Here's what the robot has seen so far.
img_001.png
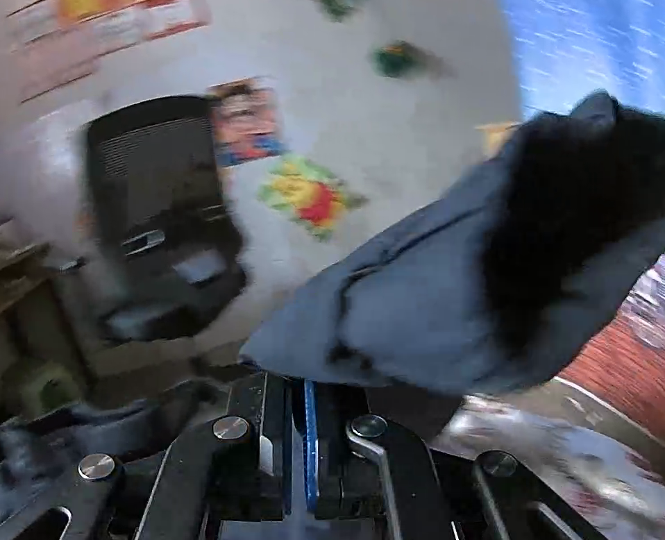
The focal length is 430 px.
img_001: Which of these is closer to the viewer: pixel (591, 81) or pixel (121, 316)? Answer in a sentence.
Pixel (591, 81) is in front.
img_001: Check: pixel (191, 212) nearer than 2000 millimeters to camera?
Yes.
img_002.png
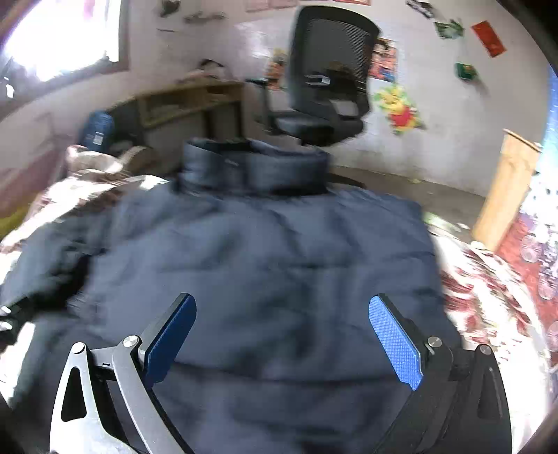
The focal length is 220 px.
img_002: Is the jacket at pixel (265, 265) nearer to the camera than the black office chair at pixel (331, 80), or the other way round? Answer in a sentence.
Pretty sure it's the jacket.
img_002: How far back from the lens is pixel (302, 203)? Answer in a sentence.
The depth is 354 millimeters.
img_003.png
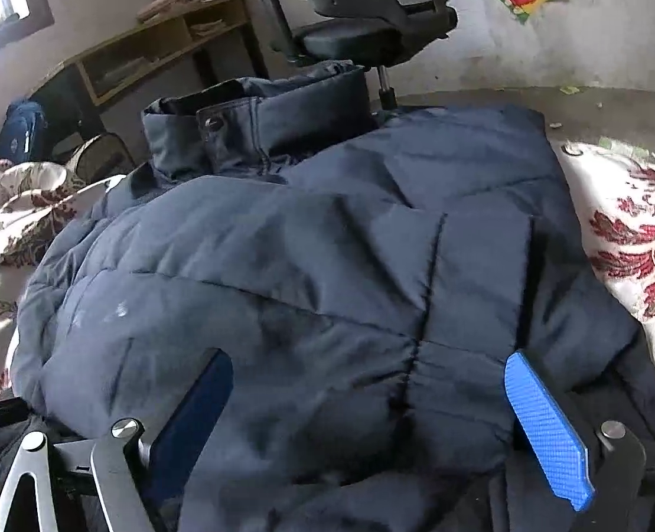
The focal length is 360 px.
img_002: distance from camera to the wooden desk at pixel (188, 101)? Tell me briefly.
Somewhere near 907 millimeters.
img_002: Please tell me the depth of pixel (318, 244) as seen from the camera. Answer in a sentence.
I'd estimate 280 millimeters.
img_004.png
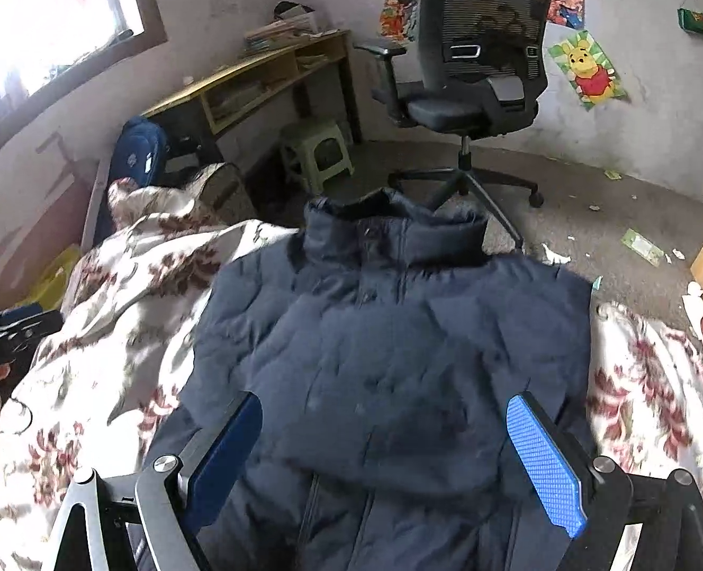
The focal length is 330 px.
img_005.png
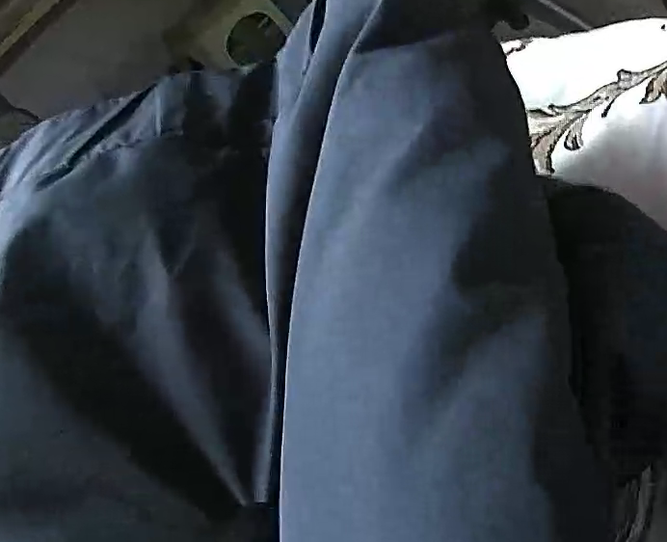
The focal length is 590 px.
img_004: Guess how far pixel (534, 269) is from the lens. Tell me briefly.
Roughly 364 millimeters from the viewpoint.
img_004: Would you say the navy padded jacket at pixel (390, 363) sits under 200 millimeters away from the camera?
No.
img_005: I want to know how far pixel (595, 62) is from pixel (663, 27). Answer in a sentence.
It comes to 37 millimeters.
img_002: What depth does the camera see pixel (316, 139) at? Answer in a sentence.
Pixel (316, 139) sits about 870 millimeters away.
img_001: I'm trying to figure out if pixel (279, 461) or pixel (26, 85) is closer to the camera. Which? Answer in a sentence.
Pixel (279, 461) is closest.
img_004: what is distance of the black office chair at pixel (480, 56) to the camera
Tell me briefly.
642 millimeters, roughly.
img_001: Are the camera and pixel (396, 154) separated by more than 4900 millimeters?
No.
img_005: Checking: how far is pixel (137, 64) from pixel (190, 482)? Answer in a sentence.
I'd say 1616 millimeters.
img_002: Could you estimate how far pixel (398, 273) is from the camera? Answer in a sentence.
Its depth is about 222 millimeters.
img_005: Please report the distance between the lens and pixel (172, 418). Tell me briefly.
Depth: 141 millimeters.
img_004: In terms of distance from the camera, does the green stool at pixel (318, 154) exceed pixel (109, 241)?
Yes.
